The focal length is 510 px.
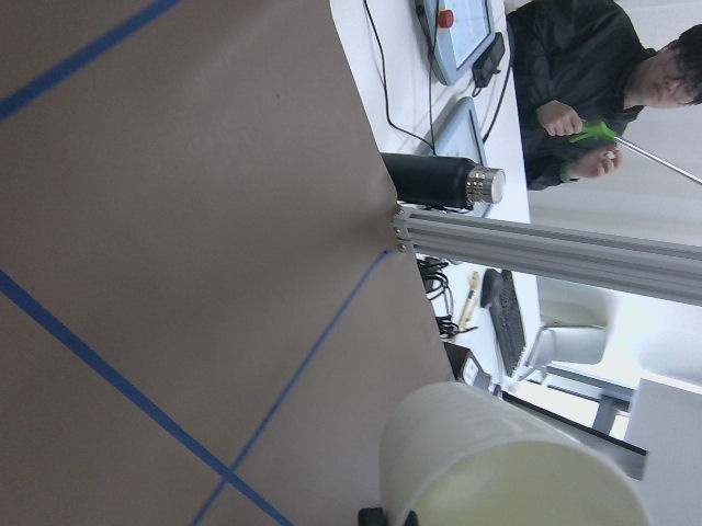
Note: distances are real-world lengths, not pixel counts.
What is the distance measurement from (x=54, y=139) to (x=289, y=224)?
24.5cm

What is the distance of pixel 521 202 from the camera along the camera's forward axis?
1466mm

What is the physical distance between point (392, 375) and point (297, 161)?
0.405 metres

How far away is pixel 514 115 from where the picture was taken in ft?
4.247

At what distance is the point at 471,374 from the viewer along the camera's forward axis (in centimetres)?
119.9

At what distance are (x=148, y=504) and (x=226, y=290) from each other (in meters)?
0.205

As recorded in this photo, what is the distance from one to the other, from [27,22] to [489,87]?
3.283ft

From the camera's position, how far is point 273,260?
0.535m

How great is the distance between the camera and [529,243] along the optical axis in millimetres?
597

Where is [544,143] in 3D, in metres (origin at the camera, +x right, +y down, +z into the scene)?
(0.581, -0.371, 1.536)

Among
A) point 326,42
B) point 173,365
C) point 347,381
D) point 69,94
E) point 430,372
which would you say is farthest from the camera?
point 430,372

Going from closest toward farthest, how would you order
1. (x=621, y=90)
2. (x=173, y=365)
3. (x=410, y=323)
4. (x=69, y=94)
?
(x=69, y=94), (x=173, y=365), (x=410, y=323), (x=621, y=90)

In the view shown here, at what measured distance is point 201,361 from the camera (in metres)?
0.480

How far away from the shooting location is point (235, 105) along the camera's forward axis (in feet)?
1.503

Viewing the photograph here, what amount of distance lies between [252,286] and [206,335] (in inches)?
2.71

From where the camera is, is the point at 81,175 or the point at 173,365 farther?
the point at 173,365

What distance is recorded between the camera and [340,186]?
1.980 feet

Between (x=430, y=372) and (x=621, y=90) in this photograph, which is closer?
(x=430, y=372)

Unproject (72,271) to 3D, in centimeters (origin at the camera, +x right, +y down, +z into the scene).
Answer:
(-20.1, 0.4, 36.8)

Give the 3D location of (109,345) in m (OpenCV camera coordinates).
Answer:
(-0.191, 0.063, 0.401)

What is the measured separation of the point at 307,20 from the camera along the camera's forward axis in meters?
0.511

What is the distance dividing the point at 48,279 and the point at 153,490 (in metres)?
0.224

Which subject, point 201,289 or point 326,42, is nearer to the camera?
point 201,289
